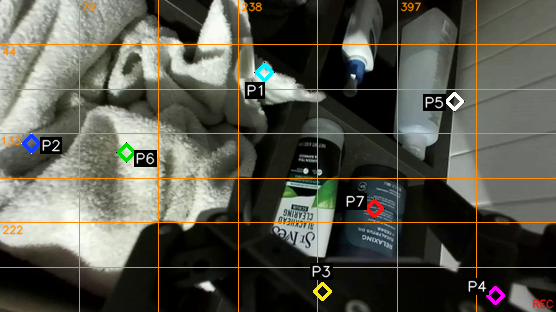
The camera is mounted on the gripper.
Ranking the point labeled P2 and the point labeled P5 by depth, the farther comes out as the point labeled P5.
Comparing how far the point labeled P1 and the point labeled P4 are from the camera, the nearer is the point labeled P4.
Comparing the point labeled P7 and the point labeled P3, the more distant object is the point labeled P7.
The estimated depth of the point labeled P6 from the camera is 0.197 metres.
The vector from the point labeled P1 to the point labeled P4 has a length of 0.234 metres.
